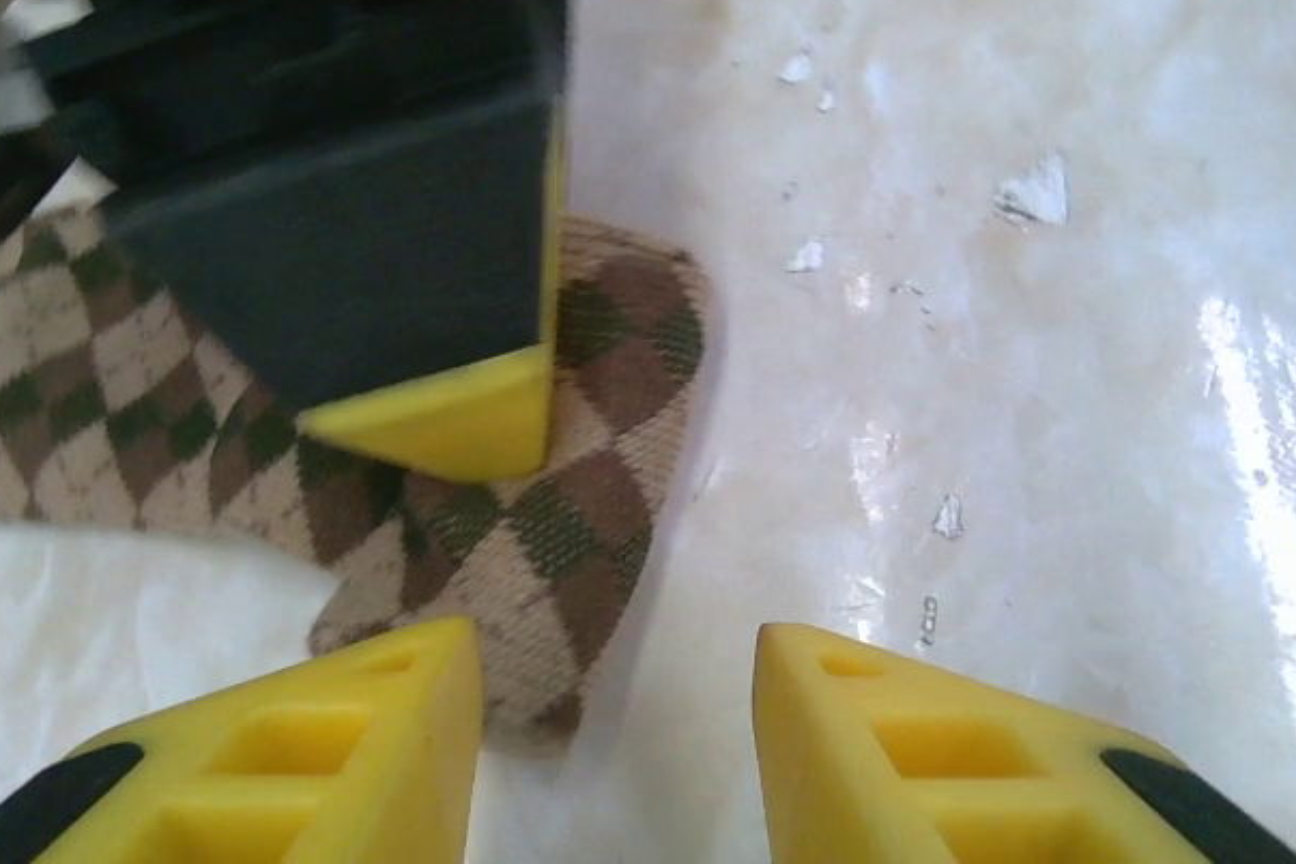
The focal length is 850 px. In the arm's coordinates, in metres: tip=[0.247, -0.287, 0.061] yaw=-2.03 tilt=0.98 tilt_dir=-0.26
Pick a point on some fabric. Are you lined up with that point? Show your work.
Fabric: pixel (93, 407)
Going straight down, the gripper lands at: (703, 709)
Gap right in the picture ≈ -0.129 m
Gap up in the picture ≈ 0.062 m
Picture right, in the arm's axes = (cos(yaw), sin(yaw)) = (cos(-2.03), sin(-2.03)) = (-0.443, -0.896)
Picture up, in the arm's axes = (-sin(yaw), cos(yaw)) = (0.896, -0.443)
Move = gap right · picture right + gap up · picture up = -0.129 · (-0.443, -0.896) + 0.062 · (0.896, -0.443) = (0.113, 0.088) m
Goal = tip + move = (0.247, -0.287) + (0.113, 0.088) = (0.360, -0.199) m
Distance to move = √(0.113² + 0.088²) = 0.143 m
Lined up (within 0.02 m)? 0.143 ≥ 0.02, so no
